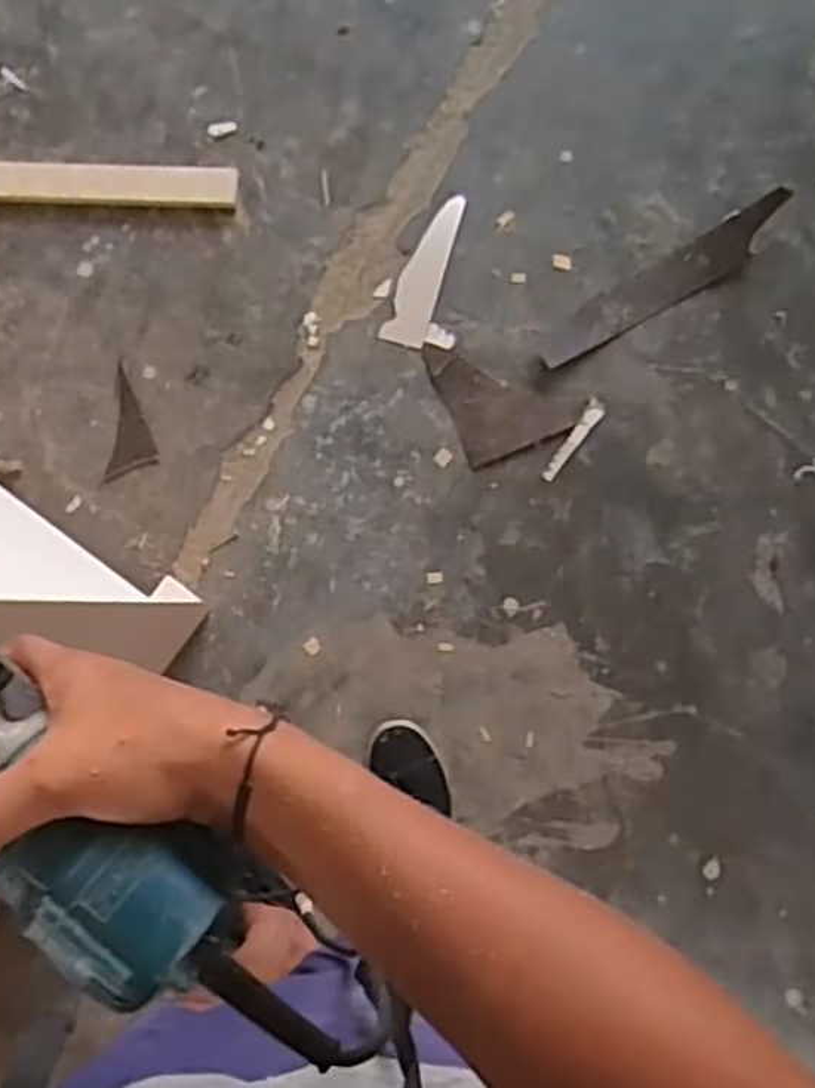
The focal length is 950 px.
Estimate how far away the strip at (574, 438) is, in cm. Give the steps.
Edges: (600, 402), (548, 482)
Physical size ≈ 13.2 cm
Apparent size = √((600 − 548)² + (482 − 402)²) = 95 px
Distance = focal length × physical size / apparent size = 950 × 13.2 / 95 = 132.0 cm
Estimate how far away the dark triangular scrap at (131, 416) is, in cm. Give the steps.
Edges: (122, 360), (106, 484)
Physical size ≈ 17.6 cm
Apparent size = √((122 − 106)² + (484 − 360)²) = 125 px
Distance = focal length × physical size / apparent size = 950 × 17.6 / 125 = 133.8 cm
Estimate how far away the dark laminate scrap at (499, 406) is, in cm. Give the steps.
Edges: (422, 350), (577, 420)
Physical size ≈ 23.4 cm
Apparent size = √((577 − 422)² + (420 − 350)²) = 170 px
Distance = focal length × physical size / apparent size = 950 × 23.4 / 170 = 130.8 cm
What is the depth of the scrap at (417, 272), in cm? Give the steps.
Edges: (456, 195), (400, 345)
Physical size ≈ 22.6 cm
Apparent size = √((456 − 400)² + (345 − 195)²) = 160 px
Distance = focal length × physical size / apparent size = 950 × 22.6 / 160 = 134.2 cm
